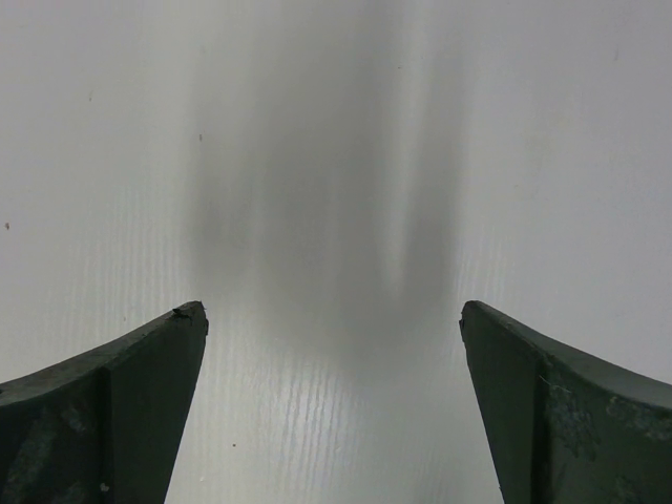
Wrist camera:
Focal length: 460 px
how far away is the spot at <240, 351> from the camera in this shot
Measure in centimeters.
approximately 26.2 centimeters
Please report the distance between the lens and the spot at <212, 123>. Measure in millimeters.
approximately 254 millimeters
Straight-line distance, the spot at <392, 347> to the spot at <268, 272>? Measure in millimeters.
approximately 84 millimeters
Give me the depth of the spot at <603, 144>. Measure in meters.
approximately 0.262 meters
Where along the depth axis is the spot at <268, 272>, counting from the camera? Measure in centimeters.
approximately 26.0 centimeters
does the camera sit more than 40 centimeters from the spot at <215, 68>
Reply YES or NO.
NO
